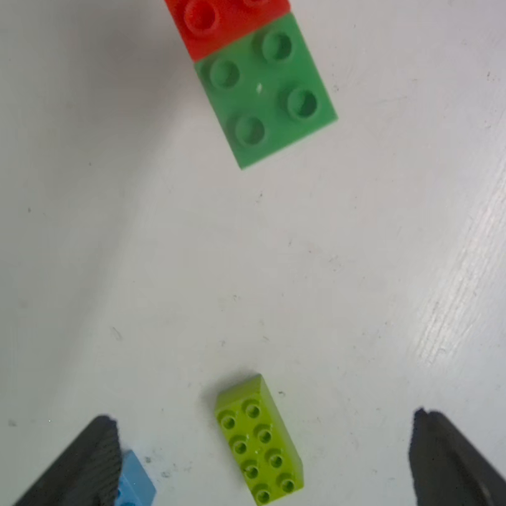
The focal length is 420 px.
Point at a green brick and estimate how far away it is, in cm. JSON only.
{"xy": [250, 422], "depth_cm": 24.8}
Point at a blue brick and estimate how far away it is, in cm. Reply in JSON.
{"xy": [134, 503], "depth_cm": 25.6}
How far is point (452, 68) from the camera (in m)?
0.25
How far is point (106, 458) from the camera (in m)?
0.09
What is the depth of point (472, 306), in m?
0.26
